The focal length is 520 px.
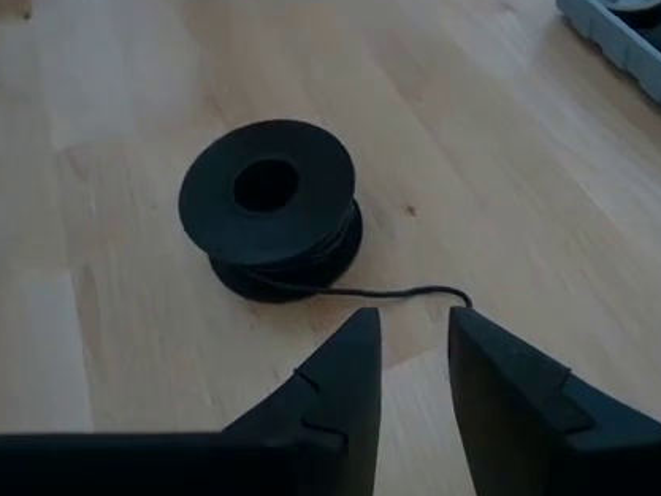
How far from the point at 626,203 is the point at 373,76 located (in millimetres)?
137

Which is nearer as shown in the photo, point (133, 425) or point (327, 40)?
point (133, 425)

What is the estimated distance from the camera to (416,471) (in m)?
0.17

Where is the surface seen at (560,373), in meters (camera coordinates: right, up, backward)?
(0.033, -0.018, -0.072)

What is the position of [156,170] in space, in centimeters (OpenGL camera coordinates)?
(-8.3, 3.7, -25.3)

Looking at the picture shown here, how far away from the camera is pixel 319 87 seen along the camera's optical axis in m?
0.27

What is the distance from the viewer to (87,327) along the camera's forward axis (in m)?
0.21

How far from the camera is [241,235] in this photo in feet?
0.60

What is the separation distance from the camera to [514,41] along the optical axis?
266mm

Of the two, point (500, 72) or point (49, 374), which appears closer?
point (49, 374)

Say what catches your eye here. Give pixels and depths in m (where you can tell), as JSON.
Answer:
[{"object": "worktop", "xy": [62, 97], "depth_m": 0.290}, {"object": "cord", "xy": [270, 214]}]

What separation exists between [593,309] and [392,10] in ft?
0.67

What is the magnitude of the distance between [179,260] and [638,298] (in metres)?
0.18

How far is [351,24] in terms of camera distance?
291 mm

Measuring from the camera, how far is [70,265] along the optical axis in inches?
9.04

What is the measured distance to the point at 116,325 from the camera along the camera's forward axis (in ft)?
0.69

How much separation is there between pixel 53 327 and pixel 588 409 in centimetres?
21.0

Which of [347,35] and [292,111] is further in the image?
[347,35]
